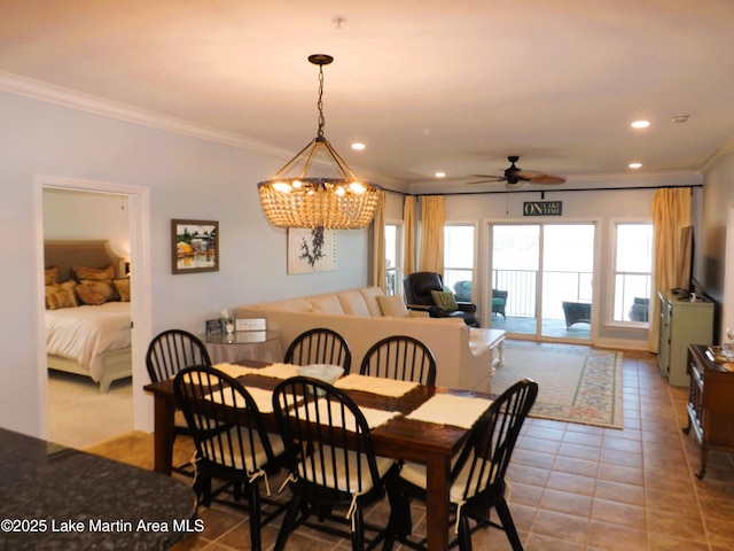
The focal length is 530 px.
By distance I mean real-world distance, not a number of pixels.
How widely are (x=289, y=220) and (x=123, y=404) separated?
3.11 m

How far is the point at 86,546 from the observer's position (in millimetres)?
1055

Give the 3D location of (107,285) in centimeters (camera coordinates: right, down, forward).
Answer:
(-339, 13, 697)

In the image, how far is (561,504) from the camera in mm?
3158

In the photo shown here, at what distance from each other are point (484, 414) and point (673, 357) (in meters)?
4.34

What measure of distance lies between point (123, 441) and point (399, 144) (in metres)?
3.61

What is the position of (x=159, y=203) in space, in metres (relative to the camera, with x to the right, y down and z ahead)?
(-1.66, -0.57, 4.28)

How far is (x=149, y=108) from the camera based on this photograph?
394cm

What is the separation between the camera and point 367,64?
2.94 metres

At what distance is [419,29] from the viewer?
7.97 ft

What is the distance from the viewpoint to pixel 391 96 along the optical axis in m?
3.61

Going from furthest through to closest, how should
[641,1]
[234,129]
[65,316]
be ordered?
[65,316]
[234,129]
[641,1]

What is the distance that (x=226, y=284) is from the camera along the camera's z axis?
16.5 feet

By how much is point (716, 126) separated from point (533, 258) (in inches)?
161

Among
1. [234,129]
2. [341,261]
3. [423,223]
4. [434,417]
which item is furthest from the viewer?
[423,223]

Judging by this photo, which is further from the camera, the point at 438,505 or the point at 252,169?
the point at 252,169

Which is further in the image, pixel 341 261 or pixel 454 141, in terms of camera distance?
pixel 341 261

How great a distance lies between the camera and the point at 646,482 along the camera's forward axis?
11.3ft

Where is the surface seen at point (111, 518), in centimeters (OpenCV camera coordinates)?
(-55, 53, 116)

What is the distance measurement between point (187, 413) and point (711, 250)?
6.04m

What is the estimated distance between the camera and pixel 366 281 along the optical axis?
7691mm

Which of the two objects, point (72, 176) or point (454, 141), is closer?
point (72, 176)

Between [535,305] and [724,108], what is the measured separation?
505 cm
